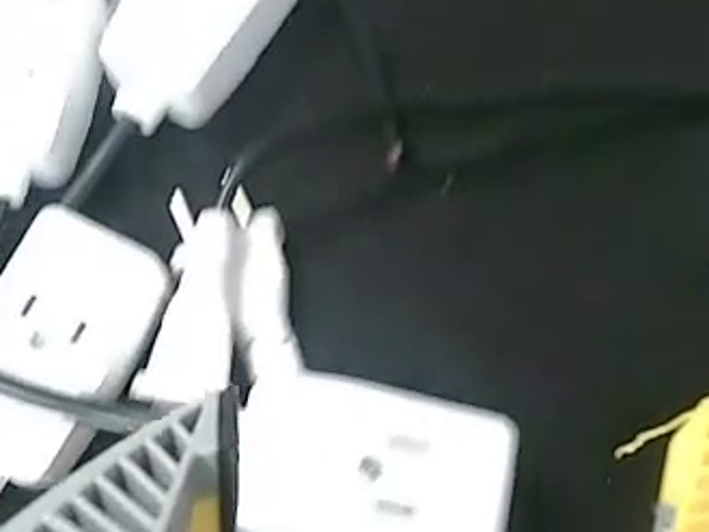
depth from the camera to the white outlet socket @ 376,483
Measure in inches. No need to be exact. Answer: approximately 7 inches
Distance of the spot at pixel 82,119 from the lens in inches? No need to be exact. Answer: approximately 9 inches
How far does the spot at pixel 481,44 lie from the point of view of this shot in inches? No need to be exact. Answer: approximately 10 inches
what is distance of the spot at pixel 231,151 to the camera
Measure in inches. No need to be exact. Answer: approximately 9 inches
